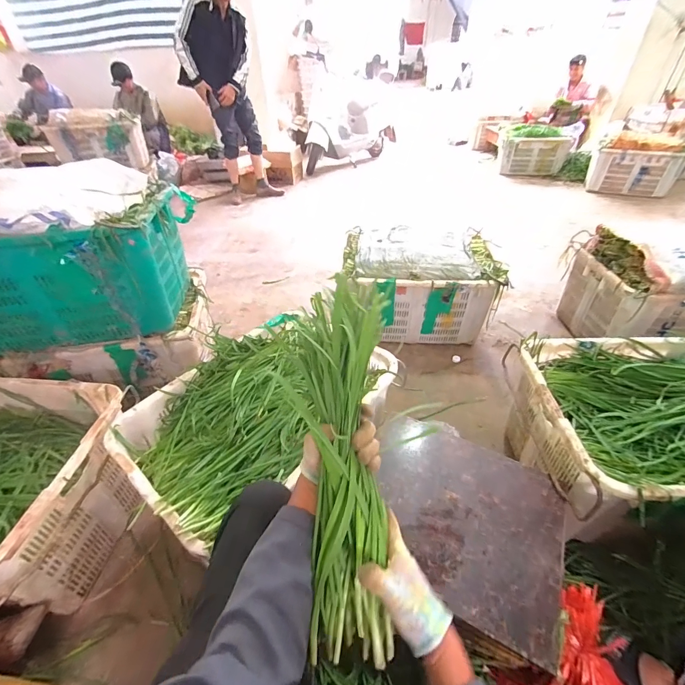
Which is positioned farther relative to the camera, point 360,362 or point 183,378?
point 183,378

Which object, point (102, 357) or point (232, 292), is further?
point (232, 292)

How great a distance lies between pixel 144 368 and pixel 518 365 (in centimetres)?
123.1

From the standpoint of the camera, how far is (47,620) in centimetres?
81.5

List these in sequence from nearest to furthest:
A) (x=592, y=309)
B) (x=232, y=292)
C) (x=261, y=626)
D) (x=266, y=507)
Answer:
(x=261, y=626)
(x=266, y=507)
(x=592, y=309)
(x=232, y=292)

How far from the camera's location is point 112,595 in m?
0.887

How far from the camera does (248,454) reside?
2.649ft

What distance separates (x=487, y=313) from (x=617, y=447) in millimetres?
722

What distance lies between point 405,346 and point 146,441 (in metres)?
1.080

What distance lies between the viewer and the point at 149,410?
91.1 centimetres

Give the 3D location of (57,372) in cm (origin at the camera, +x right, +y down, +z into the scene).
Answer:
(-95.7, 10.0, 114.8)

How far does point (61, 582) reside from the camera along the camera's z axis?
30.85 inches

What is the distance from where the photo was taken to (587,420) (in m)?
0.898

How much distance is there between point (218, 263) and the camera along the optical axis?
2.595 metres

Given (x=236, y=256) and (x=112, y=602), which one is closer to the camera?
(x=112, y=602)

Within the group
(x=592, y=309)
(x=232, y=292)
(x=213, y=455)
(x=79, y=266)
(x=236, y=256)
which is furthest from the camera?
(x=236, y=256)

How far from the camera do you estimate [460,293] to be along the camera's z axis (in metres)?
1.369

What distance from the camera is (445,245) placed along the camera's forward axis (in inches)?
58.66

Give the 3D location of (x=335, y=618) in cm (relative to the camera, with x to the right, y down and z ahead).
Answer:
(-0.8, 33.7, 41.7)

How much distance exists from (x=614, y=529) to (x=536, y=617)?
35.4 cm

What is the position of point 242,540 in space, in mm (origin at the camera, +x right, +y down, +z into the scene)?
(-150, 299, 515)

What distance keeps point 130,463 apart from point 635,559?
115.5cm

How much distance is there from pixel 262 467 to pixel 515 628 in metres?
0.564
